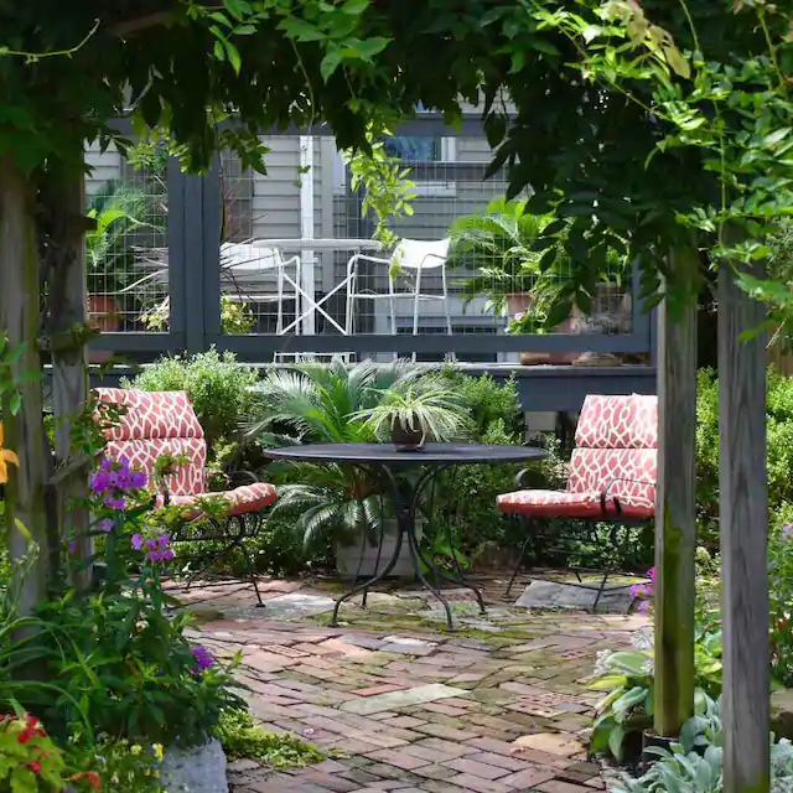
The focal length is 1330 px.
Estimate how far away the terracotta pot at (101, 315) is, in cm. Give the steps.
Edge pixels: (103, 294), (103, 332)
Real size ≈ 24.2 cm
Size in pixels = 332 - 294 = 38 px
Depth = focal length × real size / size in pixels = 1330 × 24.2 / 38 = 847.0 cm
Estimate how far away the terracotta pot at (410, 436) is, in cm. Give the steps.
Edge pixels: (390, 435), (425, 435)
Real size ≈ 17.0 cm
Size in pixels = 425 - 390 = 35 px
Depth = focal length × real size / size in pixels = 1330 × 17.0 / 35 = 646.0 cm
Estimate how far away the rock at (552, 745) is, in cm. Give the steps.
Edge pixels: (517, 738), (583, 751)
Real size ≈ 20.9 cm
Size in pixels = √((583 - 517)² + (751 - 738)²) = 67 px
Depth = focal length × real size / size in pixels = 1330 × 20.9 / 67 = 414.9 cm
